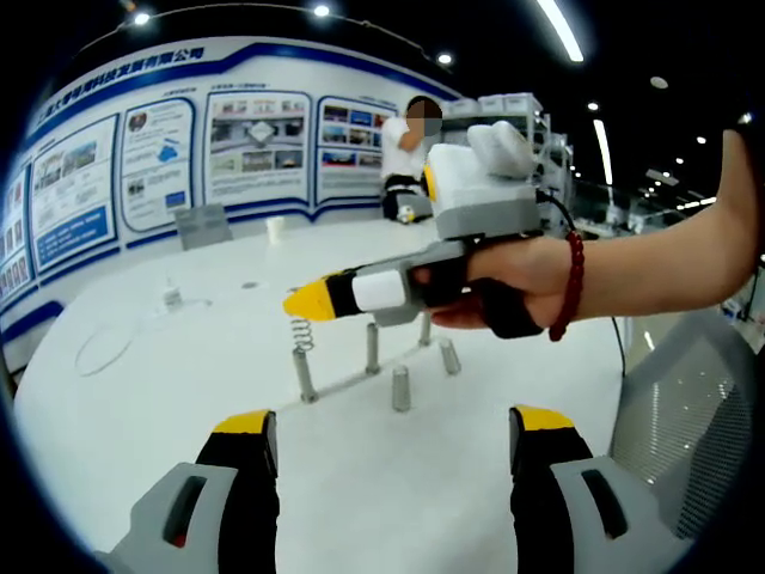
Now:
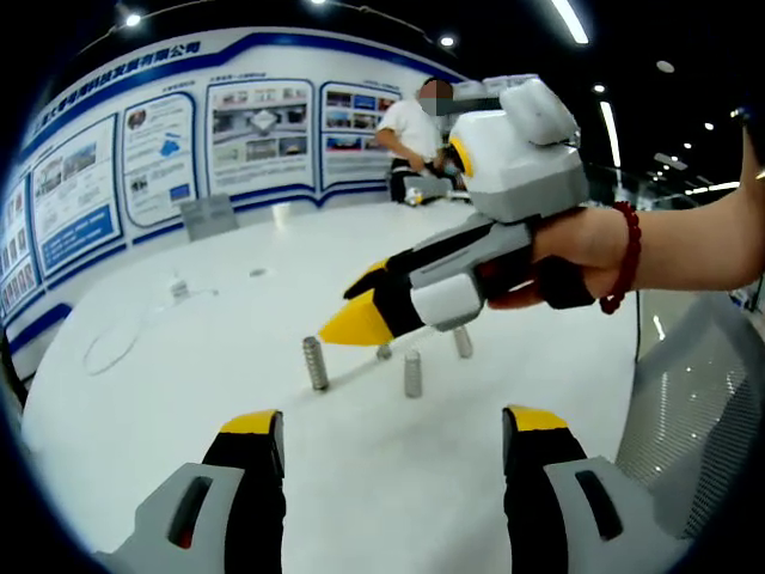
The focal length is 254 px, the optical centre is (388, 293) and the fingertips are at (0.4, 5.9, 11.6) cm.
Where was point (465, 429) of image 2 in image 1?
[454, 441]
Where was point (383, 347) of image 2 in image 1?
[372, 363]
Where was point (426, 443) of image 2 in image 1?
[416, 452]
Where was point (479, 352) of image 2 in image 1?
[467, 369]
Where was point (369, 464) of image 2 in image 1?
[360, 472]
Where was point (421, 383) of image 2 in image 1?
[409, 396]
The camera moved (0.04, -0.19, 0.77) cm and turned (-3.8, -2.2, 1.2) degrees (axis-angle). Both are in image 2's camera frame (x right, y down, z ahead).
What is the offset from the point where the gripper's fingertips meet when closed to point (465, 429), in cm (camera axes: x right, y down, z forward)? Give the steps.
Match in image 1: (454, 441)
Lens distortion: too large to triangulate
Estimated depth ~ 17.9 cm
Right of the camera ~ 6.3 cm
Down from the camera ~ 11.2 cm
From the fingertips = (right, down, depth) - fingertips = (6.3, 11.2, 17.9) - (0.4, 5.9, 11.6) = (5.9, 5.3, 6.3) cm
Between the fingers? no
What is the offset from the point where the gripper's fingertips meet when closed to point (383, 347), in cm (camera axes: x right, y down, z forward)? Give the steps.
Match in image 1: (372, 363)
Lens distortion: small
Corrected for the turn = (372, 363) rotated by (3.8, 2.2, -1.2) degrees = (383, 345)
Shift in y = 345 - 347 = -2 px, too small to triangulate
Estimated depth ~ 25.4 cm
Right of the camera = (x - centre x) * depth / focal length = (383 - 388) * 25.4 / 254 = -0.5 cm
Down from the camera = (y - centre y) * depth / focal length = (347 - 293) * 25.4 / 254 = 5.4 cm
From the fingertips = (right, down, depth) - fingertips = (-0.5, 5.4, 25.4) - (0.4, 5.9, 11.6) = (-0.9, -0.5, 13.8) cm
Between the fingers? no
